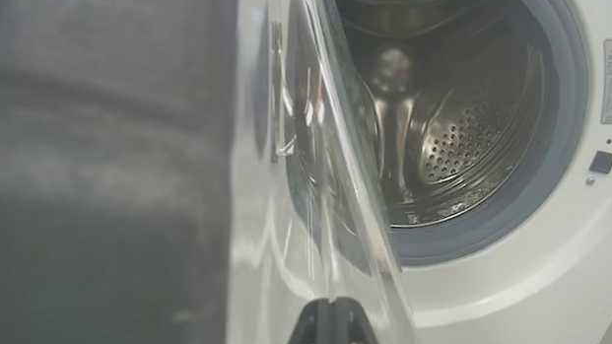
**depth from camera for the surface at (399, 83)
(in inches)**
19.2

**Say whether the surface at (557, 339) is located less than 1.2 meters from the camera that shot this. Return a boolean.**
true

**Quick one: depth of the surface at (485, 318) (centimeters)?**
53.9

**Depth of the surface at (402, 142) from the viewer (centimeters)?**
50.7

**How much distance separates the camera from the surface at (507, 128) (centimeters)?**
47.8

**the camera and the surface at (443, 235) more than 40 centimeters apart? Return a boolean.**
true

